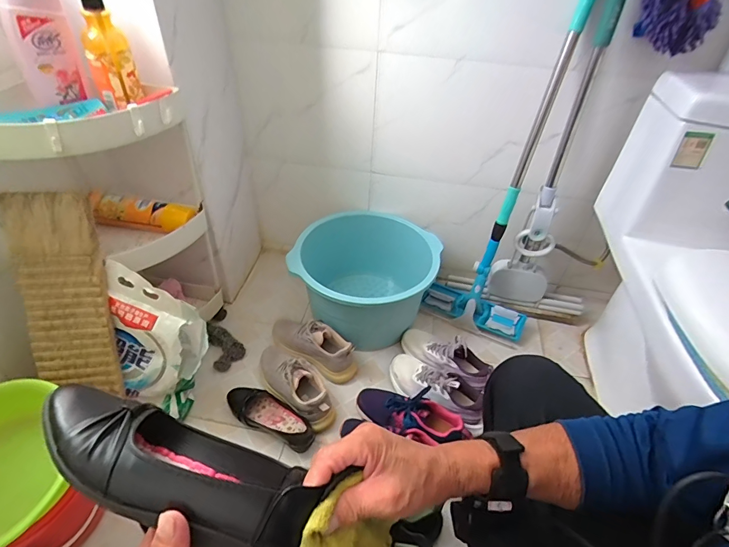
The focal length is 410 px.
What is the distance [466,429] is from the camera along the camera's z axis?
84.0 cm

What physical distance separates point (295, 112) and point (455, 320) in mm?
705

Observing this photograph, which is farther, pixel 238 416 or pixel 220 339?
pixel 220 339

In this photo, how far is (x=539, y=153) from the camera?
1.032m

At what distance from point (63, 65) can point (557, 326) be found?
1272 millimetres

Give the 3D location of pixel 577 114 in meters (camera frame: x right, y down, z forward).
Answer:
(0.448, -0.335, 0.857)

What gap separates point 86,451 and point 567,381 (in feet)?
1.797

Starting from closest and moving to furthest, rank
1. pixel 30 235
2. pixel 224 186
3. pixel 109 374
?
1. pixel 30 235
2. pixel 109 374
3. pixel 224 186

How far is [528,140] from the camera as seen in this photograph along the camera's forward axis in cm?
98.6

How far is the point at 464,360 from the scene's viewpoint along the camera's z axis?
1.015 metres

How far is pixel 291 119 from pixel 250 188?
26.8cm

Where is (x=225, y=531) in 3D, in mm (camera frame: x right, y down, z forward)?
(-102, 189, 298)

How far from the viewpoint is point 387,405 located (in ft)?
2.898

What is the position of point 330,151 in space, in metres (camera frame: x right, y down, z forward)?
(-0.091, -0.329, 1.101)

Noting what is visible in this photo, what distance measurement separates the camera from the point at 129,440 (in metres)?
0.308

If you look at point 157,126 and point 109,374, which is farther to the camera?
point 109,374

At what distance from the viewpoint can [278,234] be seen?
133.3cm

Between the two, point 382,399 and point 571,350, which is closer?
point 382,399

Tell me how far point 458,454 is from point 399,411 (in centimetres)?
51.8

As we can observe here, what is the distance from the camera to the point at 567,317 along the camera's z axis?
1.167m

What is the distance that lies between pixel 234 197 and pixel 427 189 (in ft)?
1.893

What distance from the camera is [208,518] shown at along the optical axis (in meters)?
0.298

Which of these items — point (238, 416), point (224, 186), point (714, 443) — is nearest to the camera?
point (714, 443)
